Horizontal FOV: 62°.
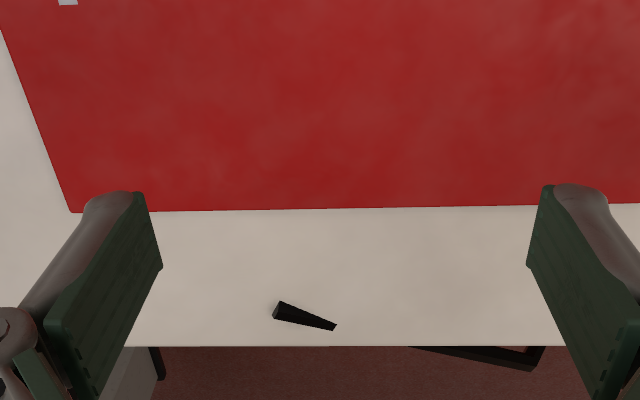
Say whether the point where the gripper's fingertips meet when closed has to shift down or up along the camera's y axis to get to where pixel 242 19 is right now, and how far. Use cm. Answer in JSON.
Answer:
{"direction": "up", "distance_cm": 13.8}

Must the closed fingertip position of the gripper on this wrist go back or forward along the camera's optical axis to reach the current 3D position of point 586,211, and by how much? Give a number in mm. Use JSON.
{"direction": "back", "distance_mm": 22}

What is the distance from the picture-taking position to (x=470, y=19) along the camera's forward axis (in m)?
0.381

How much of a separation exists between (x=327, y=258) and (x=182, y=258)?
145 millimetres

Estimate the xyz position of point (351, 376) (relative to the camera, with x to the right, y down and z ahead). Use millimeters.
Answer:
(101, 568, 1710)

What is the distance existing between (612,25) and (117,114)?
1.255 ft

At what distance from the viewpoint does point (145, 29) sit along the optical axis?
15.53 inches

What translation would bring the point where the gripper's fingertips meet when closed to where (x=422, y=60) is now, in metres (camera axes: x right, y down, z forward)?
(0.072, -0.111, 0.263)

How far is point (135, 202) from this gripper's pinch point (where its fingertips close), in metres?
0.051

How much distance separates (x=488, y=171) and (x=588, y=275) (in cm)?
36.2

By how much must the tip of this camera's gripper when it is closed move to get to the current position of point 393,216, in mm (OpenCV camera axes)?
(63, 9, 354)

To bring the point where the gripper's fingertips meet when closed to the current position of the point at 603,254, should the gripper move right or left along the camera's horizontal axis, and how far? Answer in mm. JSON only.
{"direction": "right", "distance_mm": 50}

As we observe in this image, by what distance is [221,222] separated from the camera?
19.77 inches

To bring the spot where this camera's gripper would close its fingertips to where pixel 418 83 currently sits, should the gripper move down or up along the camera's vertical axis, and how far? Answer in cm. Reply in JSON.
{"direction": "up", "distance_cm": 9.6}

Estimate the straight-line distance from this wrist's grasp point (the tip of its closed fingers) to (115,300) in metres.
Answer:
0.056

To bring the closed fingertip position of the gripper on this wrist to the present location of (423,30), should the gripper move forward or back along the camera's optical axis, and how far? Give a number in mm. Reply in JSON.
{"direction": "forward", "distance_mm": 251}

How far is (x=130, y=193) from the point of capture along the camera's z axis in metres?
0.130

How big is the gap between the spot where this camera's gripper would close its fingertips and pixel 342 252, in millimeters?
384

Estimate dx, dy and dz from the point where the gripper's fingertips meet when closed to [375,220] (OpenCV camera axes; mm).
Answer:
(47, 13, 358)

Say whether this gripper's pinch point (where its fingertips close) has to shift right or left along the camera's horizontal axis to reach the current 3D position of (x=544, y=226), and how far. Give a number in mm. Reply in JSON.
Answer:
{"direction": "right", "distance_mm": 48}
